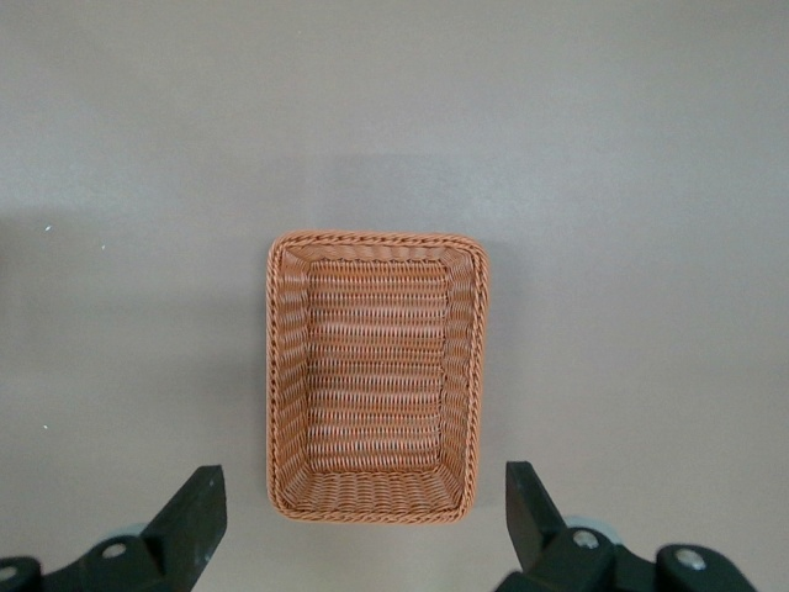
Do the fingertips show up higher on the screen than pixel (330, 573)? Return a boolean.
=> true
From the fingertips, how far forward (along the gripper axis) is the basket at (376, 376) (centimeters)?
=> 42.4
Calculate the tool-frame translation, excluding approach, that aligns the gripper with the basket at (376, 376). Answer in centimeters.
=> 1.1 to the left, then 8.8 down
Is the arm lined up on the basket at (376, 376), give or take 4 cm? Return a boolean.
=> false
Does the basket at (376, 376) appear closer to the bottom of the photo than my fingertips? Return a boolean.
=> false
